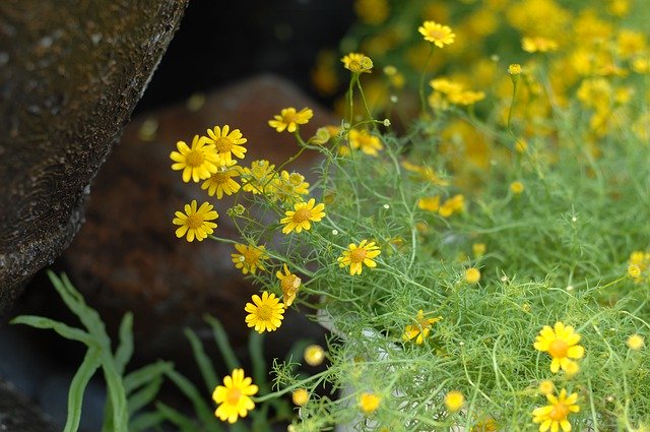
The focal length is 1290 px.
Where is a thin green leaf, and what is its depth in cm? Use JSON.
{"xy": [55, 327], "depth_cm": 56.1}
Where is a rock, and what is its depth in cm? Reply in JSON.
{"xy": [146, 229], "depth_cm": 73.8}
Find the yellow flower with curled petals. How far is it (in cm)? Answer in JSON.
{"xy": [235, 396], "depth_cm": 48.0}
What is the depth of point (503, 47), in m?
0.860
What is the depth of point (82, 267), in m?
0.719
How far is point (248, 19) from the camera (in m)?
0.866
